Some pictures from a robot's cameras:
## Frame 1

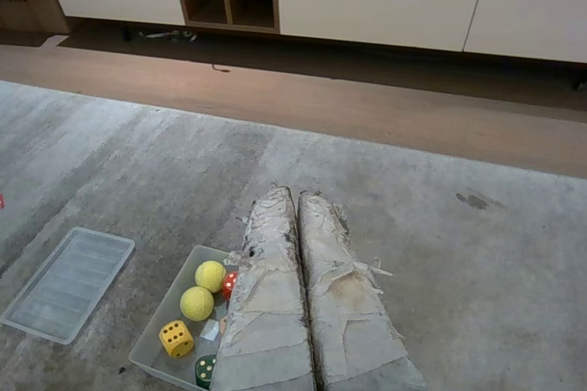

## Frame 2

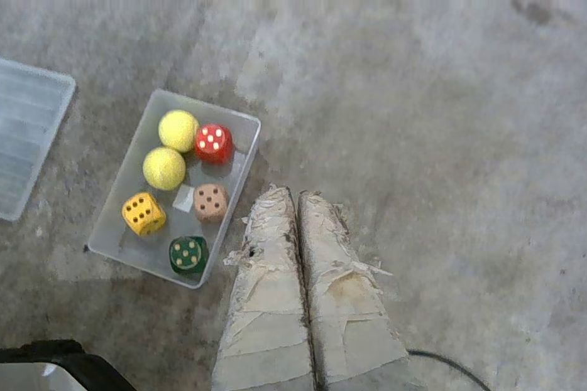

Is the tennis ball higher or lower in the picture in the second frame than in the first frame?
higher
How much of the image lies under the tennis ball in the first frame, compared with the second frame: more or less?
less
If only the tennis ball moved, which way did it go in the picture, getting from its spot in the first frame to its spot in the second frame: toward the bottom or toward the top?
toward the top
